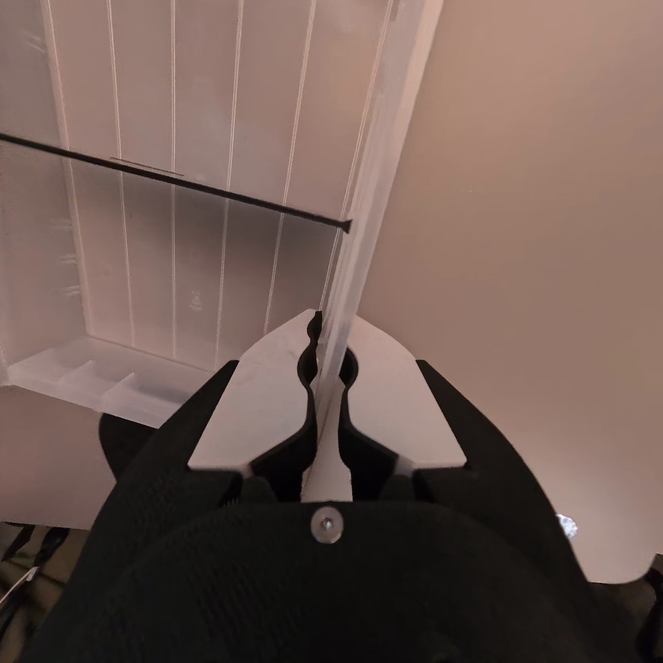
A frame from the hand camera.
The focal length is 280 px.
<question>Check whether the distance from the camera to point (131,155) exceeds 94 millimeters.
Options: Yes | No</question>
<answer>Yes</answer>
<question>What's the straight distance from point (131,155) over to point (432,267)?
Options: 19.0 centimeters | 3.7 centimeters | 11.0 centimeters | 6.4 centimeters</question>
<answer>19.0 centimeters</answer>
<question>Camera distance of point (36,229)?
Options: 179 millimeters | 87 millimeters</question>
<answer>179 millimeters</answer>
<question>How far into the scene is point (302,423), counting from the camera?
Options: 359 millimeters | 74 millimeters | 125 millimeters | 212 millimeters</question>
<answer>74 millimeters</answer>
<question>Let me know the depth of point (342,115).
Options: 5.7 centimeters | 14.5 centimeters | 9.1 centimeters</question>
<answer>14.5 centimeters</answer>
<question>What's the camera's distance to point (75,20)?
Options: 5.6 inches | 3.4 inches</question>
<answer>5.6 inches</answer>
